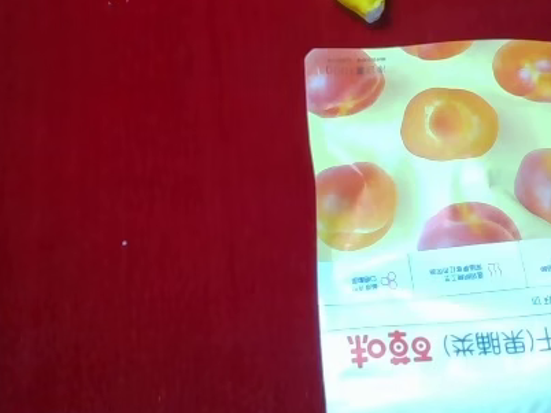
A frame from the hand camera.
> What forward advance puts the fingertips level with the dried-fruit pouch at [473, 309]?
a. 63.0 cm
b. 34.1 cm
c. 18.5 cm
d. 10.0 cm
c. 18.5 cm
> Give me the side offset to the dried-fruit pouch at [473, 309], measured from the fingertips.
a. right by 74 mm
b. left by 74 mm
a. right by 74 mm
